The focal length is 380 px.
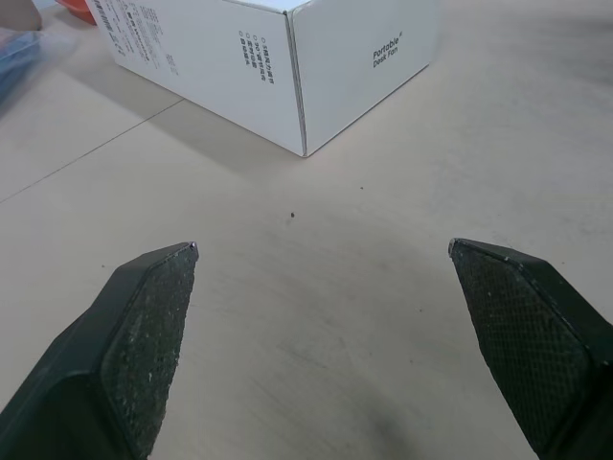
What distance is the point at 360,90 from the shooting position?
239 millimetres

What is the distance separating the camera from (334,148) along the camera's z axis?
0.239 m

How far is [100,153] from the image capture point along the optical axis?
26.8 centimetres

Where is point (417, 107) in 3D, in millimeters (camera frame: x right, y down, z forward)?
(75, -85, 261)

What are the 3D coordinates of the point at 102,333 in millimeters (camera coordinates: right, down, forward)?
(-32, 16, 59)

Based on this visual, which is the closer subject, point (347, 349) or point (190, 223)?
point (347, 349)

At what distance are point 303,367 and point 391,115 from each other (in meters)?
0.182

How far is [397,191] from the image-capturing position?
0.208 metres

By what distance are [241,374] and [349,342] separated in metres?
0.044

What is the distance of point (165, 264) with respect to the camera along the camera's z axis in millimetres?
80

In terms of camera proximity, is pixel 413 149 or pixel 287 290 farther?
pixel 413 149

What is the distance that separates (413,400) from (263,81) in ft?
0.569

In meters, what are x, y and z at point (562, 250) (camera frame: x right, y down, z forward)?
(0.116, 0.009, 0.170)

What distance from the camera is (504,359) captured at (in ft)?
0.258

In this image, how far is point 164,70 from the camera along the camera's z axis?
28.6 cm

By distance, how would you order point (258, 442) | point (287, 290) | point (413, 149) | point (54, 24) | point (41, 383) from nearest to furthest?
1. point (41, 383)
2. point (258, 442)
3. point (287, 290)
4. point (413, 149)
5. point (54, 24)

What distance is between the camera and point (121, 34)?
0.293m

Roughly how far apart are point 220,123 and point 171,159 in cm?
4.6

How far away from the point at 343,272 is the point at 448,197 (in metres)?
0.074

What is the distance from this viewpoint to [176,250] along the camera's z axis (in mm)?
90

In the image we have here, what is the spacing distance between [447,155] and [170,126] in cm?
19.7

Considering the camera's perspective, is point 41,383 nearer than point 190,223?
Yes

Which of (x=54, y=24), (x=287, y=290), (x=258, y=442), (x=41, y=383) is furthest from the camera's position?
(x=54, y=24)
